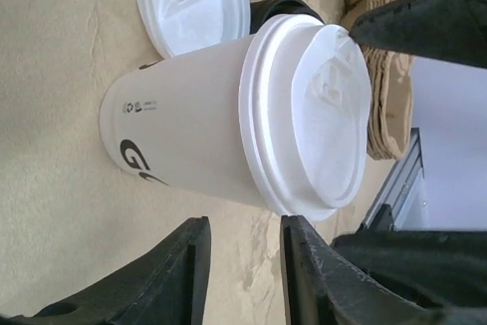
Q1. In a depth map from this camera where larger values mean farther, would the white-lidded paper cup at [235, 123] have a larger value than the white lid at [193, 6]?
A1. no

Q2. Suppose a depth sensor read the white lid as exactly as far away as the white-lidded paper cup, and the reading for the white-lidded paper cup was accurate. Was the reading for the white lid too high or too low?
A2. too low

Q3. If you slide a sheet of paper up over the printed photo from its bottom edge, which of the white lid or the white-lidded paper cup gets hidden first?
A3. the white-lidded paper cup

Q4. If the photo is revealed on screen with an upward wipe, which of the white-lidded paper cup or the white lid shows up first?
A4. the white-lidded paper cup

